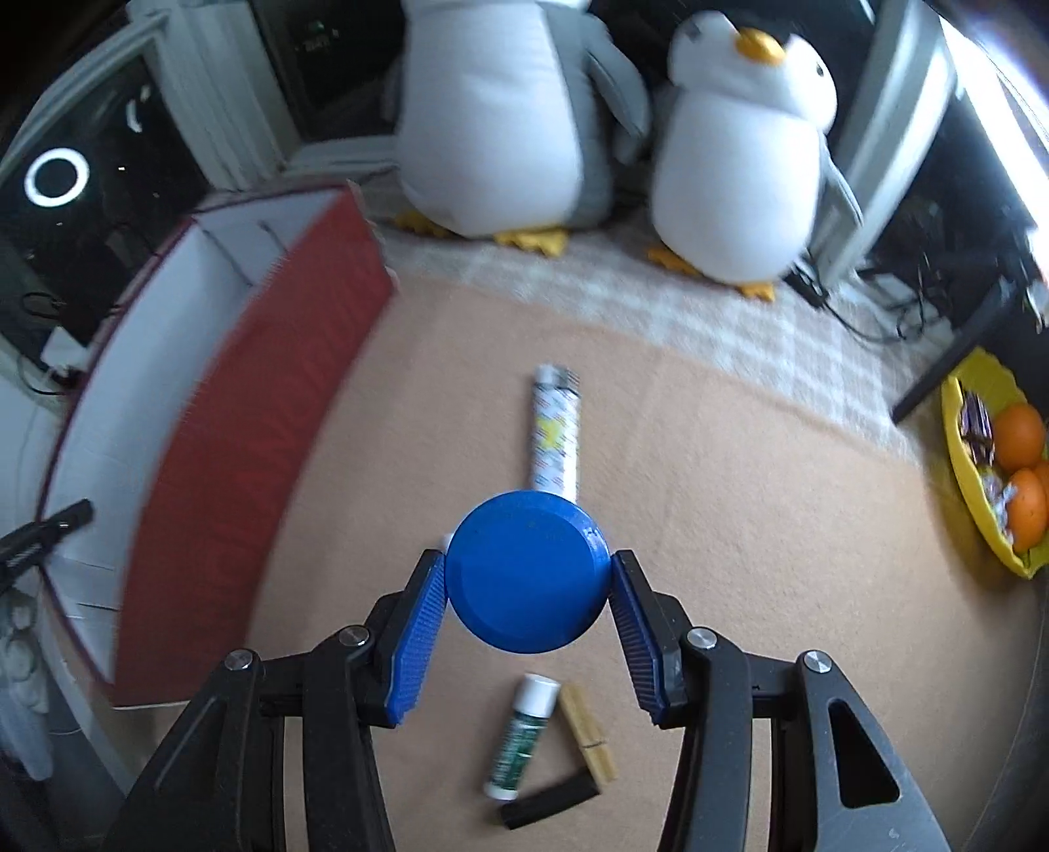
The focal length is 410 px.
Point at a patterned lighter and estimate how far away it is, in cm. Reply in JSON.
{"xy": [556, 432], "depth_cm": 21.8}
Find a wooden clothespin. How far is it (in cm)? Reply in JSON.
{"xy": [587, 735], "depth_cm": 15.9}
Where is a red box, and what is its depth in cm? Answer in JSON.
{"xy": [250, 445], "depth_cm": 17.6}
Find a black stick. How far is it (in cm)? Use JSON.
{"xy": [549, 801], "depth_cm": 14.5}
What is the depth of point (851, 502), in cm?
20.1
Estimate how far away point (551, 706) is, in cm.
17.5
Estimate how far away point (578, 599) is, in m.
0.108
